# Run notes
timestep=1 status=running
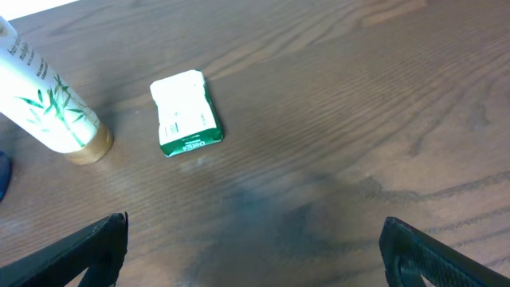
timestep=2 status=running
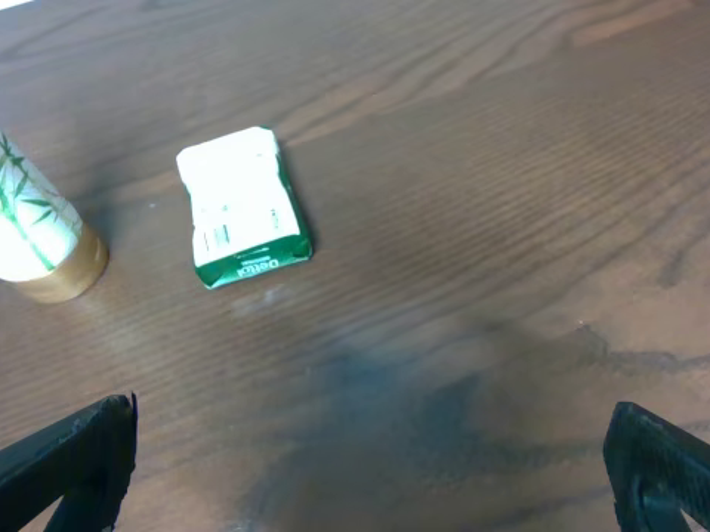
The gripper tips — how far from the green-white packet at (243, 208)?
6.8 inches
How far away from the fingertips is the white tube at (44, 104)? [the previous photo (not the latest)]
7.8 inches
